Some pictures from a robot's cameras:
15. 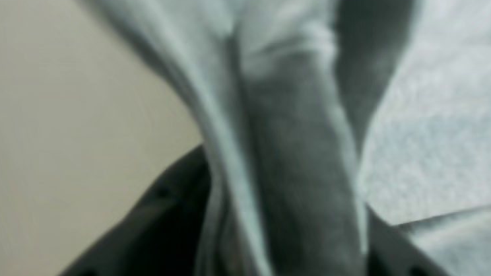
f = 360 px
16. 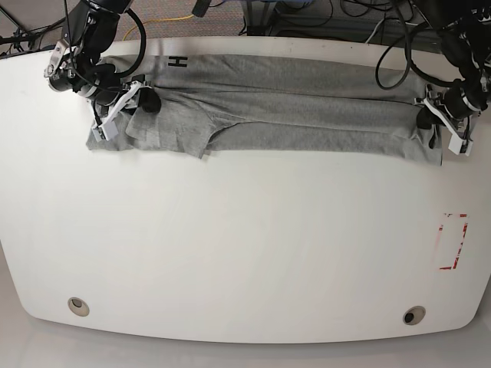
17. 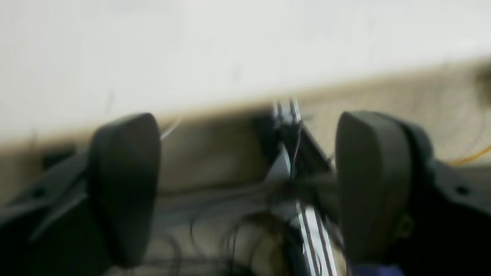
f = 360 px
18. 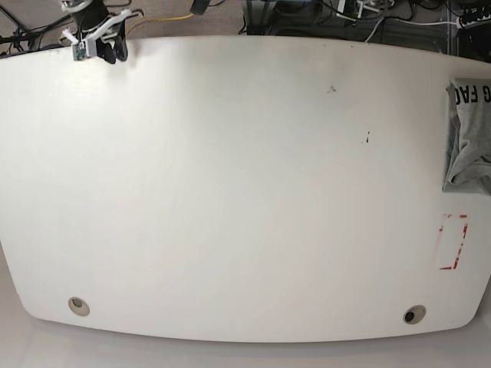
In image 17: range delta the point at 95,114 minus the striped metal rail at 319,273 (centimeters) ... -68.8
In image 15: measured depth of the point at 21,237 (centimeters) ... 13.3
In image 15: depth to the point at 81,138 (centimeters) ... 13.3
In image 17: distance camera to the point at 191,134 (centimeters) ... 89.4
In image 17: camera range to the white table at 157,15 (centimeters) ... 15.5
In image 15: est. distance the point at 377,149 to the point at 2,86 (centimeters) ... 13.8
